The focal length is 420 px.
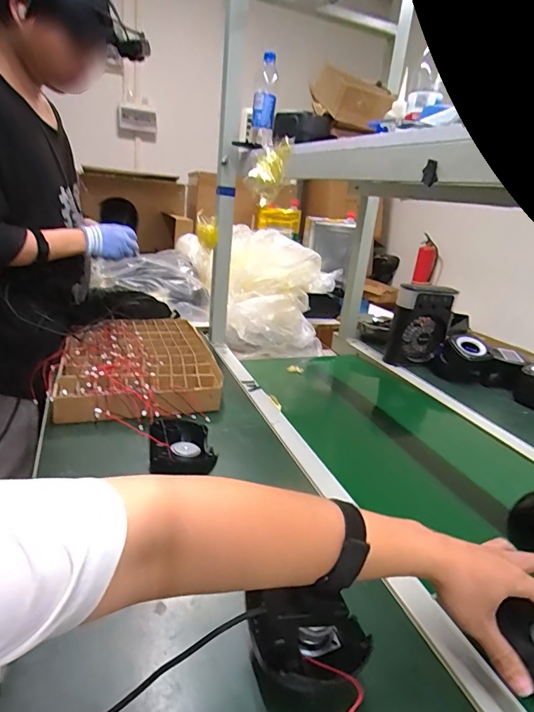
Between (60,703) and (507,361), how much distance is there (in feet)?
3.684

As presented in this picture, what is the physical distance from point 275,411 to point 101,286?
757mm

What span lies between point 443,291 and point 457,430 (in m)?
0.389

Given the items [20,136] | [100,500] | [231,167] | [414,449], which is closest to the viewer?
[100,500]

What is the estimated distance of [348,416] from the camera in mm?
1312

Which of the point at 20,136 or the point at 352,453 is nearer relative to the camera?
the point at 20,136

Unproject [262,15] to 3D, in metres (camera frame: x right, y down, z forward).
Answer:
(-0.010, -0.742, 0.915)

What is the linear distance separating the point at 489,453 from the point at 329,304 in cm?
77.2

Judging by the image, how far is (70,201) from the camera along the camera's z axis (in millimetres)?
963

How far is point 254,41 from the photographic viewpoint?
0.946 m

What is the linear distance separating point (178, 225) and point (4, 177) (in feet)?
3.965

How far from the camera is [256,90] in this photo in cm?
102.8

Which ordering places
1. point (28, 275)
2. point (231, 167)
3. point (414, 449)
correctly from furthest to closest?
point (414, 449) > point (231, 167) > point (28, 275)

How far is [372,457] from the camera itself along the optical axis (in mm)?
1283

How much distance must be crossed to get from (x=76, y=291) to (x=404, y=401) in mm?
949

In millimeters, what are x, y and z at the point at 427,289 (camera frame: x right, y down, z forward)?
(436, -180, 1139)

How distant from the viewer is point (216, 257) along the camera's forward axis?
1131 millimetres

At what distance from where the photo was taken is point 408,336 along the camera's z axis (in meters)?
1.188

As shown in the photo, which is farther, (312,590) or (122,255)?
(122,255)

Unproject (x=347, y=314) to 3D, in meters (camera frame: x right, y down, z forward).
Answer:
(0.265, -0.135, 1.382)

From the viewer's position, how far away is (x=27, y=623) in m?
0.208

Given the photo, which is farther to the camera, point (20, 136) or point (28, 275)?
point (28, 275)

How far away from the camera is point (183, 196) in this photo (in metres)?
2.310
